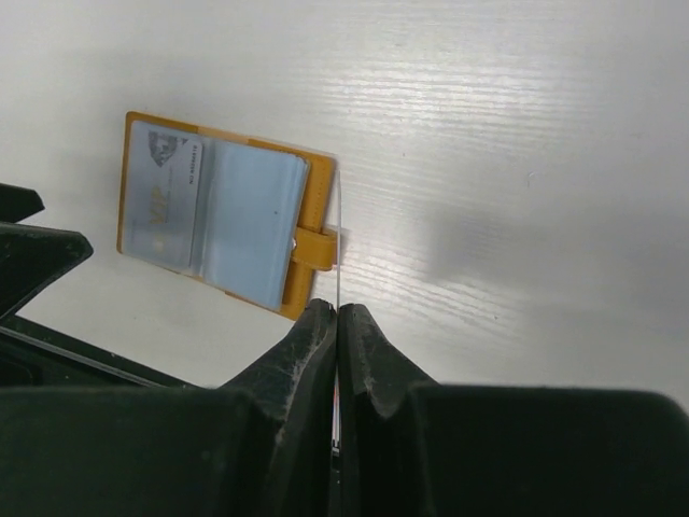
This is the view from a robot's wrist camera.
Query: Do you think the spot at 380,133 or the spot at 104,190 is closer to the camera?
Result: the spot at 380,133
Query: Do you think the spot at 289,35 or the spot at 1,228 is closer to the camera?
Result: the spot at 1,228
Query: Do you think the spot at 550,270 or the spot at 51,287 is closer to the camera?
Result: the spot at 550,270
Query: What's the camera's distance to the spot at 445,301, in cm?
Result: roughly 26.3 centimetres
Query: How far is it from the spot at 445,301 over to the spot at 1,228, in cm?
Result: roughly 22.2 centimetres
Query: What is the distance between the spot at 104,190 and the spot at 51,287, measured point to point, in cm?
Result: roughly 11.1 centimetres
